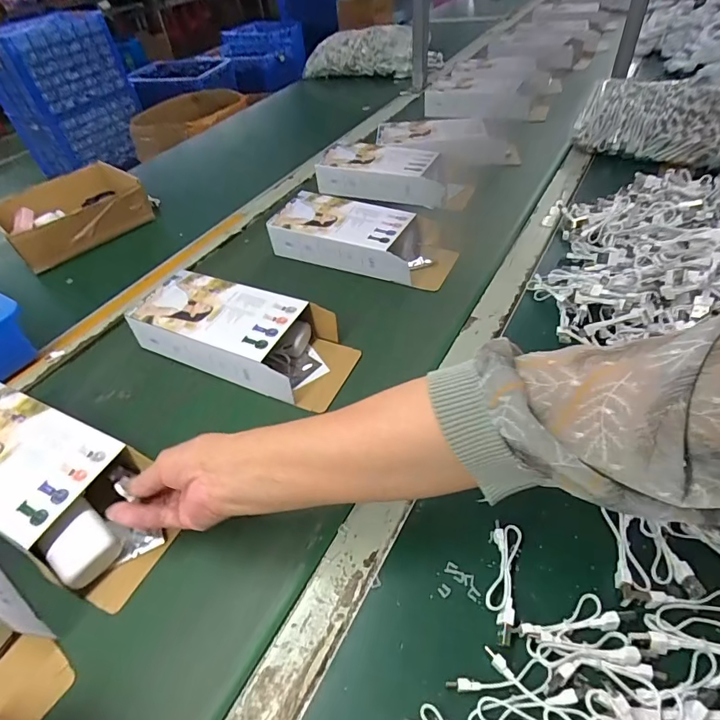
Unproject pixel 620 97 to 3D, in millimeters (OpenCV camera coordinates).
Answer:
(408, -412, 682)

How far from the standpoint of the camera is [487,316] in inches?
20.00

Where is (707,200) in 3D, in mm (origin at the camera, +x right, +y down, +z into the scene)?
(398, -182, 499)

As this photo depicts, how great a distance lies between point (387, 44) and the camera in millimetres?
1144

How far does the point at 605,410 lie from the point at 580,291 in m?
0.300

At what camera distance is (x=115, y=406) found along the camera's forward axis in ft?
1.572

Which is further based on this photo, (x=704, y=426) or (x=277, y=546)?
(x=277, y=546)

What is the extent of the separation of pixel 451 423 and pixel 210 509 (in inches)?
6.93

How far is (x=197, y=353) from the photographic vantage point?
0.476 m

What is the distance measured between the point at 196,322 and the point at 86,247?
0.369 m

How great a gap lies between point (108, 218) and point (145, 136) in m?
1.697

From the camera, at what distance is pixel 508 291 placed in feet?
1.743

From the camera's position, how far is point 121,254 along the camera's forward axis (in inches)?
29.02

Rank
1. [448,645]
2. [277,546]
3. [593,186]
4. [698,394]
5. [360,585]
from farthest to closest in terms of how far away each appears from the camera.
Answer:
[593,186]
[277,546]
[360,585]
[448,645]
[698,394]

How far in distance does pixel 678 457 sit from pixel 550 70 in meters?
1.129

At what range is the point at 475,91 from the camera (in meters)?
0.910

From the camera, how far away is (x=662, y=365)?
0.210 m

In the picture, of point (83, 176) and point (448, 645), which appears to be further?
point (83, 176)

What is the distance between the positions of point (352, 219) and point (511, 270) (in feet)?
0.725

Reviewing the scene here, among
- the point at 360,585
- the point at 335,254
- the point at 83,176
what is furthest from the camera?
the point at 83,176

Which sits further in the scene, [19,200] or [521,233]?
[19,200]

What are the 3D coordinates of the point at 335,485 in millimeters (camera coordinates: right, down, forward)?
(-16, 82, 284)

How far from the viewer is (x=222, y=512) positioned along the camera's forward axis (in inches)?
11.91
